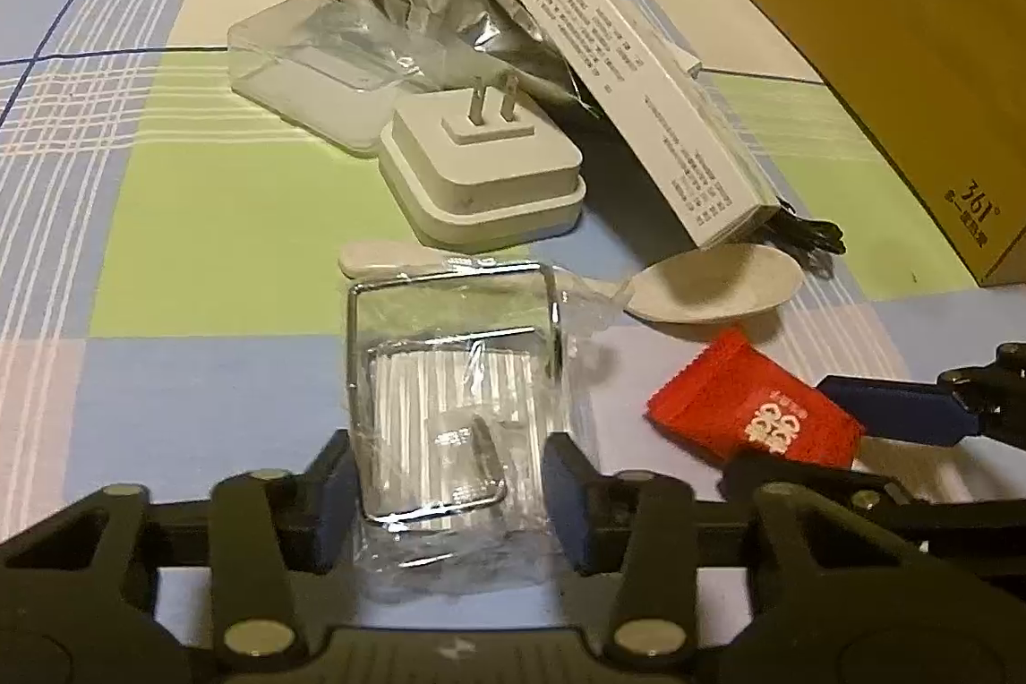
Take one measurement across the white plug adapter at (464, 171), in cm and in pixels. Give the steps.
True span ≈ 7.1 cm
Edge pixels: (384, 180), (582, 159)
Apparent span = √((582 - 384)² + (180 - 159)²) = 199 px
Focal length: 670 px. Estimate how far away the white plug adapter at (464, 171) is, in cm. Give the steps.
Depth = focal length · true span / apparent span = 670 · 7.1 / 199 = 23.9 cm
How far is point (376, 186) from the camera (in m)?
0.248
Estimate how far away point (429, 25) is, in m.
0.273
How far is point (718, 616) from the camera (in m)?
0.149
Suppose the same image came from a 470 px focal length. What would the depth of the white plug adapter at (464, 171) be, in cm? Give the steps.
Depth = focal length · true span / apparent span = 470 · 7.1 / 199 = 16.8 cm
